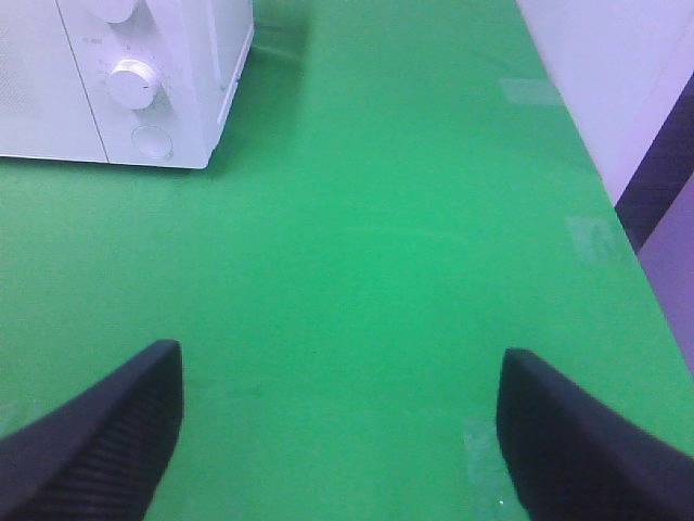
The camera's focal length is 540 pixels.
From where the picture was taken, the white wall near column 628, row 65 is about 53 centimetres away.
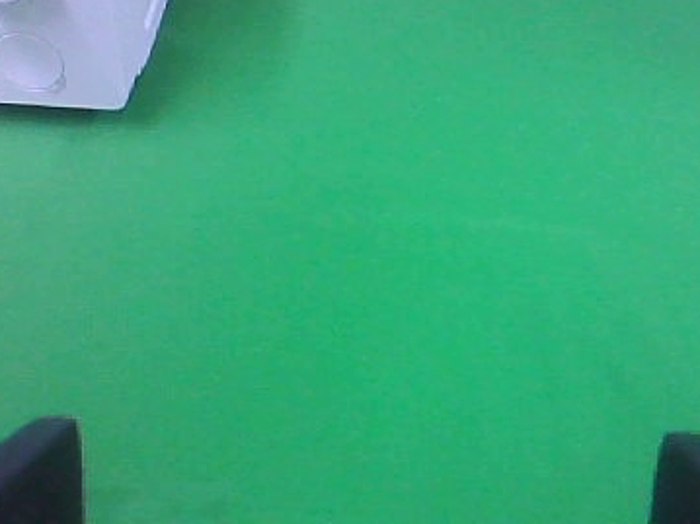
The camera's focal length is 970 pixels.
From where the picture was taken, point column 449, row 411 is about 41 centimetres away.
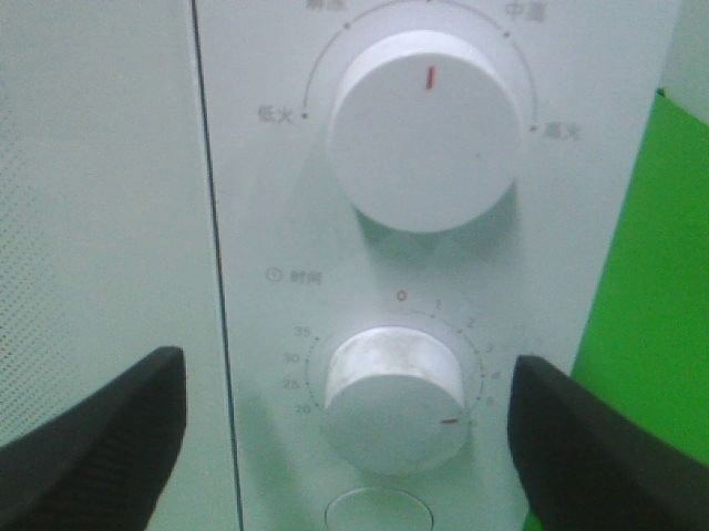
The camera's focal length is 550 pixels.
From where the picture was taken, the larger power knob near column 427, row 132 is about 10 centimetres away.
